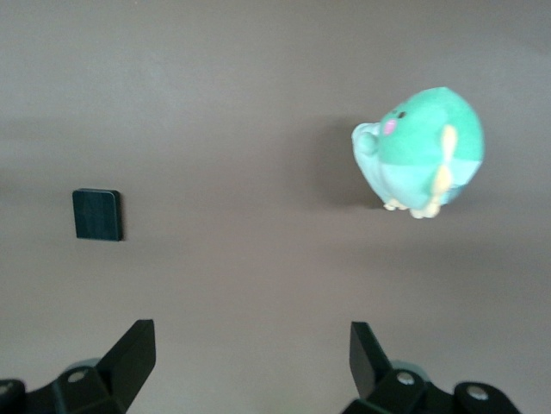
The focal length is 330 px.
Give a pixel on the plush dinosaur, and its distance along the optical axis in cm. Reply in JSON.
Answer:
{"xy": [421, 150], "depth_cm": 32.6}

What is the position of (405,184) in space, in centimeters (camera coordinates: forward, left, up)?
(34.7, -13.3, 2.5)

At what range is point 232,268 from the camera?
55.5 cm

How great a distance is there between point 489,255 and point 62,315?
0.74 meters

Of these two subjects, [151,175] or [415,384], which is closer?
[415,384]

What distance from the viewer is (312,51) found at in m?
0.47

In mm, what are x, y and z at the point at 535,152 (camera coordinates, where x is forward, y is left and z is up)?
(478, -374, 81)

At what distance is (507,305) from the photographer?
534mm

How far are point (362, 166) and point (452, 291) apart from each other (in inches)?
10.53

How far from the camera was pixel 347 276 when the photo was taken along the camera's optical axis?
543 mm

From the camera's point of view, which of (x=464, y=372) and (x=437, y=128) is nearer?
(x=437, y=128)

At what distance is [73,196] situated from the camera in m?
0.53

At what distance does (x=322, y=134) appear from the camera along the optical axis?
49.4 cm

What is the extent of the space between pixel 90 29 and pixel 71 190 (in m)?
0.25

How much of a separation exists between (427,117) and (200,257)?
1.303ft

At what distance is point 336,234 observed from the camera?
1.733 ft

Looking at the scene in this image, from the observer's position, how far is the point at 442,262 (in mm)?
526

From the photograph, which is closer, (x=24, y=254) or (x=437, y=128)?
(x=437, y=128)
